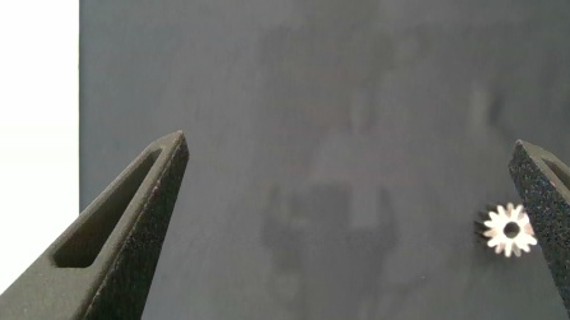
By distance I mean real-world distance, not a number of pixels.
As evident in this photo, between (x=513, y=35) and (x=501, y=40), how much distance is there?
0.01 meters

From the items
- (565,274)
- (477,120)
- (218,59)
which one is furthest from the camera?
(218,59)

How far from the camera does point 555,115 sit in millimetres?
400

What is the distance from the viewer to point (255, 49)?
435 millimetres

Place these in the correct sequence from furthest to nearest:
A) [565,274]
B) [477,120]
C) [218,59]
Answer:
[218,59]
[477,120]
[565,274]

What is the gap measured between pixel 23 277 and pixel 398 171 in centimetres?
37.7

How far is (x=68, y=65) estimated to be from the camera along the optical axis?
45.7cm

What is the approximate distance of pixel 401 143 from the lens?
0.42 metres

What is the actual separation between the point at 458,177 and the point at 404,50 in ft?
0.47

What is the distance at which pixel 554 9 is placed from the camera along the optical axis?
1.323 ft

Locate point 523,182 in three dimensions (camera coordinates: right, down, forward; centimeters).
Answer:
(6.9, 0.7, 11.5)

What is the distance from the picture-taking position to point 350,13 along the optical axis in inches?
16.77

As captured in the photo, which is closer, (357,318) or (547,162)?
(547,162)

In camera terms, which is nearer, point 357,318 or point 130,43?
point 357,318

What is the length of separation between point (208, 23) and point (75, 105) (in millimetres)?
166

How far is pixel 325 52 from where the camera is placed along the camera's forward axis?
427 mm

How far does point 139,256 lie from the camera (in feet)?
0.30

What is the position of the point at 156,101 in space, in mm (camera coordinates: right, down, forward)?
(-134, -62, 445)

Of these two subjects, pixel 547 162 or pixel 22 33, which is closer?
pixel 547 162

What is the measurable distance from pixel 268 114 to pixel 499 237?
258mm

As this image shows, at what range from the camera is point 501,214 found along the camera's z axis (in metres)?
0.39

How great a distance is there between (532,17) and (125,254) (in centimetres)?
46.0

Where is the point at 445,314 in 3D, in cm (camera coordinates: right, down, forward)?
(16.3, 15.6, 40.6)
